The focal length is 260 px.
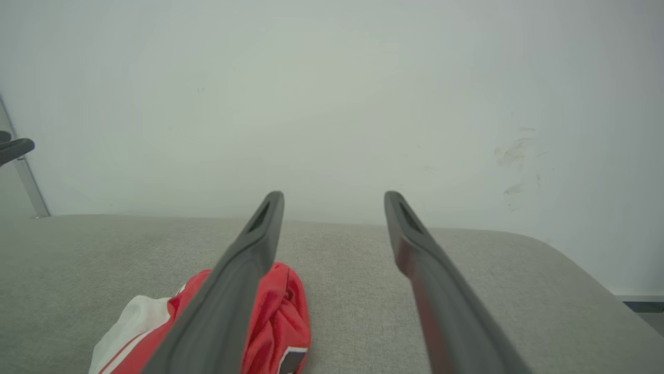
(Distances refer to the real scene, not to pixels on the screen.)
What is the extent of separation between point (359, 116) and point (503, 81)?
31.9 cm

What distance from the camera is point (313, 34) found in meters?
0.547

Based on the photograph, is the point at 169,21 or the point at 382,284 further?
the point at 169,21

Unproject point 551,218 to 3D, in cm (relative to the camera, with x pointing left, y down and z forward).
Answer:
(-55.8, 8.8, 61.7)

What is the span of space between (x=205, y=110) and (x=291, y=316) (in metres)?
0.573

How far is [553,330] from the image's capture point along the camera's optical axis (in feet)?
0.861

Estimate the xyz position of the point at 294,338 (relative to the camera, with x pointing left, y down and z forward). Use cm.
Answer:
(3.0, 13.0, 20.9)

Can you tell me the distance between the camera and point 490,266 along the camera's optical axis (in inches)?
14.33

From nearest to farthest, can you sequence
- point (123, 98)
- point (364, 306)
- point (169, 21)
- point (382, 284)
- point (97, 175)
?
point (364, 306)
point (382, 284)
point (169, 21)
point (123, 98)
point (97, 175)

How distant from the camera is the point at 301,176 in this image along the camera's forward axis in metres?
0.654

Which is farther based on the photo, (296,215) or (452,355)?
(296,215)

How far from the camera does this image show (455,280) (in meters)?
0.067

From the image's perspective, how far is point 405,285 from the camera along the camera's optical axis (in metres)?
0.323

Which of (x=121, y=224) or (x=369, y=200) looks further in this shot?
(x=369, y=200)

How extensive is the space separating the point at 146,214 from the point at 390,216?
2.903 feet

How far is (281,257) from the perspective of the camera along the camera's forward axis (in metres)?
0.376

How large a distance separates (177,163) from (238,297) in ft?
2.416

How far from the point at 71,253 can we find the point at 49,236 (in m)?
0.120

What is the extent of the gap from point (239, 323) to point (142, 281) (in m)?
0.358

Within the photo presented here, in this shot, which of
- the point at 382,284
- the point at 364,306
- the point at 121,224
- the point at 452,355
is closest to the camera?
the point at 452,355

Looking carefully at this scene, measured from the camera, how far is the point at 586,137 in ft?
1.805

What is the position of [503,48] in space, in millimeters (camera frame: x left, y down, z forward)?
(-366, -287, 518)

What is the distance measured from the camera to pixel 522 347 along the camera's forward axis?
0.805 ft
